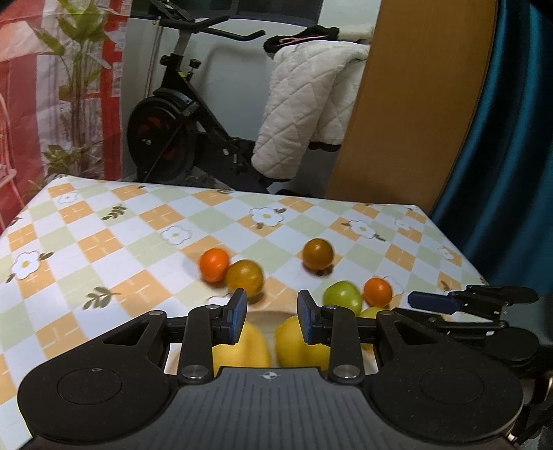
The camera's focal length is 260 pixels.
**Which one's further back, the orange fruit at <214, 263> or the quilted cover?**
the quilted cover

**From this vantage point, how far off is the exercise bike (inches)? Round it. Don't use digits.**
forty-four inches

**Confirm or deny: the orange fruit at <214, 263> is wider than 0.95 inches. Yes or no?**
yes

